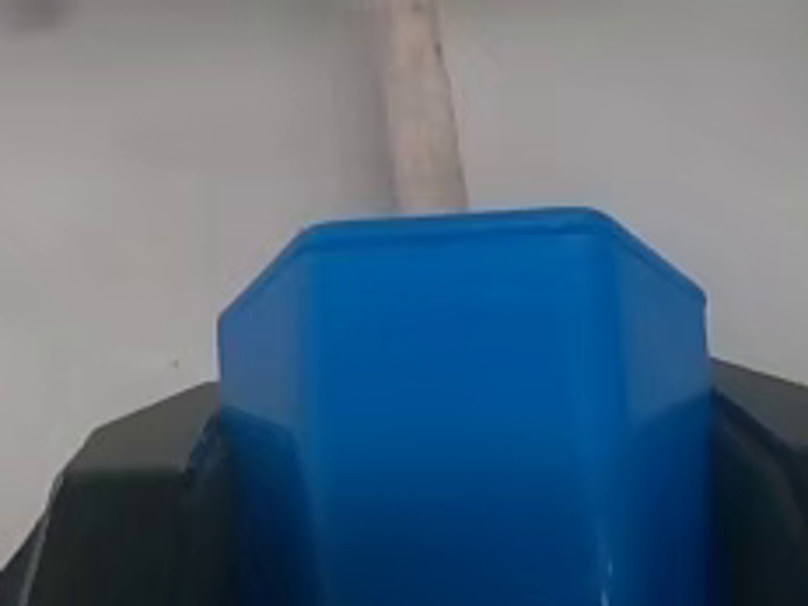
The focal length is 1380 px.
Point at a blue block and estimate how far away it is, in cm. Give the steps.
Position in the image: (466, 397)
Opposite edges: (243, 494), (704, 474)
Span in the image = sqrt((704 - 243)**2 + (494 - 474)**2) = 461 px
Actual span ~ 2.8 cm
Distance from the camera = focal length * actual span / span in the image = 1380 * 2.8 / 461 = 8.4 cm
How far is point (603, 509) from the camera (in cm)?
7.5
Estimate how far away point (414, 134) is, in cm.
11.0
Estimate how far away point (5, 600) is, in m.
0.072
